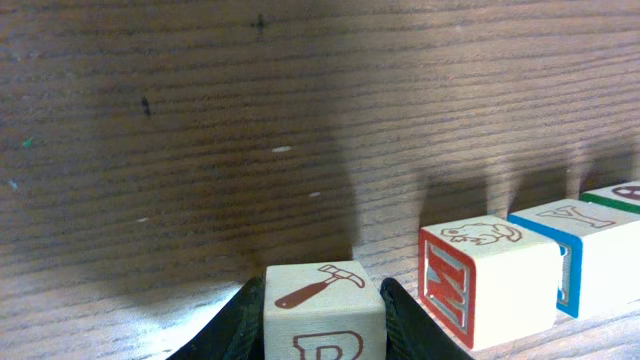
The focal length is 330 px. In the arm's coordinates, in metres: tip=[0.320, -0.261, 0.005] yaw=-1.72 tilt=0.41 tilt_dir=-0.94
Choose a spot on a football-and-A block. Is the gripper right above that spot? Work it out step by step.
Football-and-A block: pixel (594, 230)
Where the gripper would land: (318, 295)
Gap right in the image: about 0.085 m
Gap up in the image: about 0.017 m
Image right, in the arm's axes = (cos(yaw), sin(yaw)) = (cos(-1.72), sin(-1.72)) = (-0.149, -0.989)
Image up, in the arm's axes = (-sin(yaw), cos(yaw)) = (0.989, -0.149)
Move = gap right * image right + gap up * image up = 0.085 * (-0.149, -0.989) + 0.017 * (0.989, -0.149) = (0.004, -0.087) m
New position = tip + move = (0.320, -0.261) + (0.004, -0.087) = (0.324, -0.348) m
Distance to move = sqrt(0.004^2 + (-0.087)^2) = 0.087 m
Lined up (within 0.02 m)? 0.087 >= 0.02, so no
